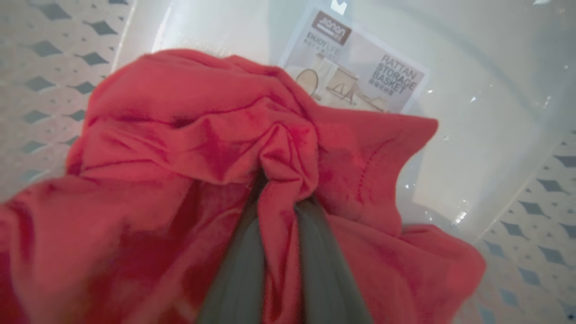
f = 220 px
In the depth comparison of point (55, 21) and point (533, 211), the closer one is point (55, 21).
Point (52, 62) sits 83 millimetres from the camera.
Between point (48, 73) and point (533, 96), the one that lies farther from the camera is point (533, 96).
